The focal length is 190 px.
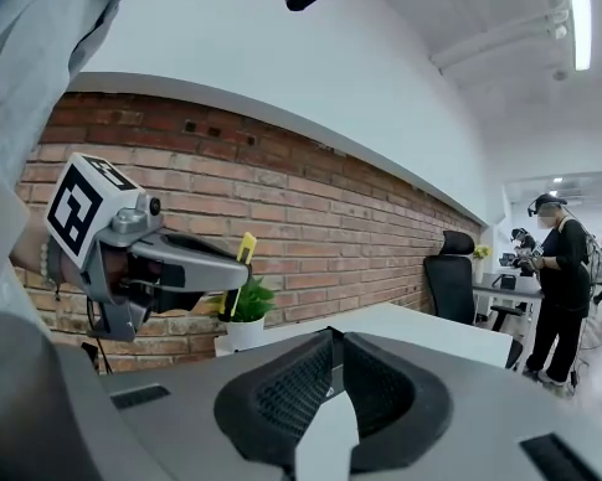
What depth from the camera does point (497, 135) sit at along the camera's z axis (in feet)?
5.65

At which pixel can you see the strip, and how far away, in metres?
[247,248], 0.191 metres

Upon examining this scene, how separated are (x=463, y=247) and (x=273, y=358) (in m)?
1.55

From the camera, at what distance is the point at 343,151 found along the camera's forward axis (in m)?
0.74

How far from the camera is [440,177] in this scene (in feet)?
3.26

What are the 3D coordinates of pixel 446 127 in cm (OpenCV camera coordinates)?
(114.3, -94.5, 109.9)

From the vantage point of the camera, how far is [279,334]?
0.62m

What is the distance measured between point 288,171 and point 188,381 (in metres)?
0.69

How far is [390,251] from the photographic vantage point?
95.4cm

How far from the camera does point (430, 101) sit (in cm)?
97.9

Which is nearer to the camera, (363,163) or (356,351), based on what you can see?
(356,351)

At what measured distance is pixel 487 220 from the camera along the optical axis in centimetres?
183.8

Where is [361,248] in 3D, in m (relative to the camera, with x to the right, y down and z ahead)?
(0.284, 0.039, 0.851)

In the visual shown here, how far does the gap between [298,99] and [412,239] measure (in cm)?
101.6

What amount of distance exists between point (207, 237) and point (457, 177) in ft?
5.74

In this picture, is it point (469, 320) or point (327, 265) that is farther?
point (469, 320)

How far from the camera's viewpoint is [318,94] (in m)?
0.56
